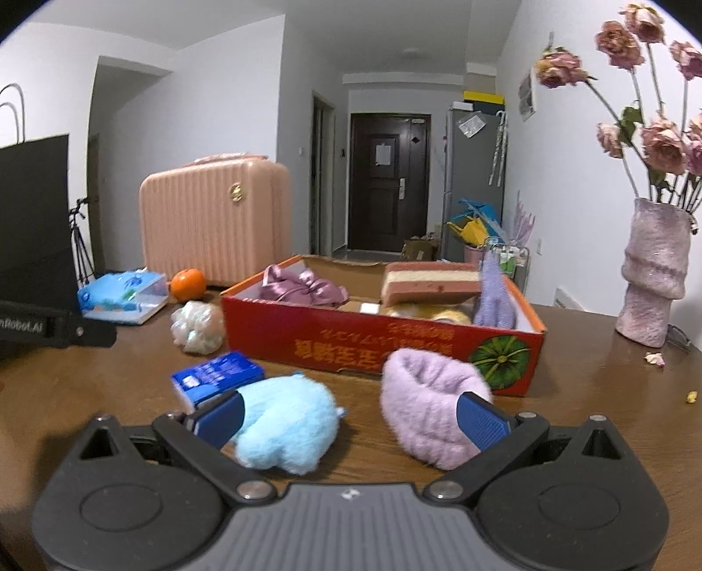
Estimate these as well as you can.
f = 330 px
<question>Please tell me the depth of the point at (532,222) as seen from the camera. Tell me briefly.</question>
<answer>Looks like 5.7 ft.</answer>
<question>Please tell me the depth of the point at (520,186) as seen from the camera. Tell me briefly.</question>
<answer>Looks like 6.7 ft.</answer>
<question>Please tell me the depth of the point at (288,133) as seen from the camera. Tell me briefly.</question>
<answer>Looks like 8.7 ft.</answer>
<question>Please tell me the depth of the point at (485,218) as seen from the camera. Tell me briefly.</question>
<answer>Looks like 7.1 ft.</answer>
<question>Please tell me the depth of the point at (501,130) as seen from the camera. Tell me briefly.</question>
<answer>Looks like 7.7 ft.</answer>
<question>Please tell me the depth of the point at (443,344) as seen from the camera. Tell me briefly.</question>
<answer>Looks like 0.9 ft.</answer>
